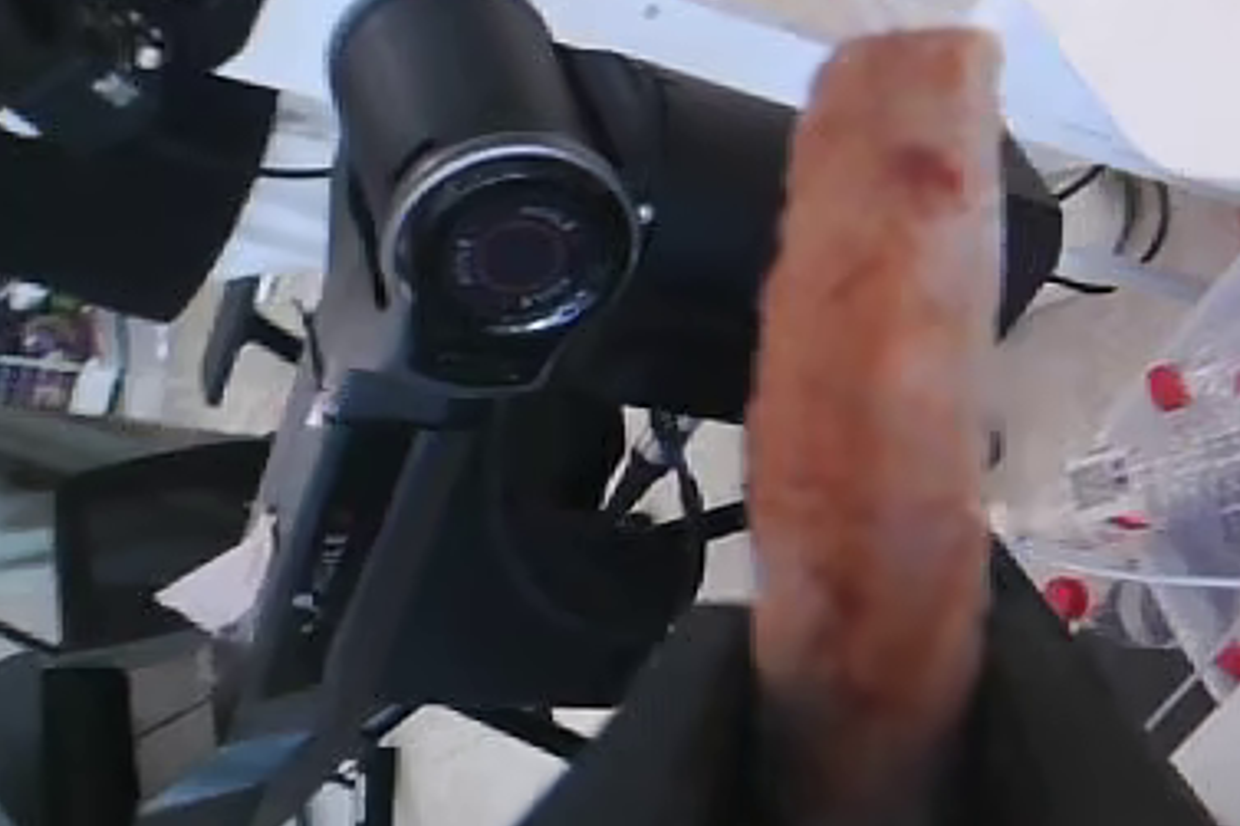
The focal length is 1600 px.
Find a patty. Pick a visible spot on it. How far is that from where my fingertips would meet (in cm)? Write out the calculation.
Where the fingertips would meet: at (852, 710), depth ≈ 12.2 cm
Patty: at (869, 396), depth ≈ 10.1 cm
Forward = object depth − fingertip depth = 10.1 − 12.2 = -2.1 cm
Right of the fingertips ≈ 0.1 cm
Down from the fingertips ≈ -2.4 cm
Distance = √(forward² + right² + down²) = √((-2.1)² + 0.1² + (-2.4)²) = 3.2 cm
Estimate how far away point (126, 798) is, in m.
0.514
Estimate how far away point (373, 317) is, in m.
0.413
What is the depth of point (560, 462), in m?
0.503
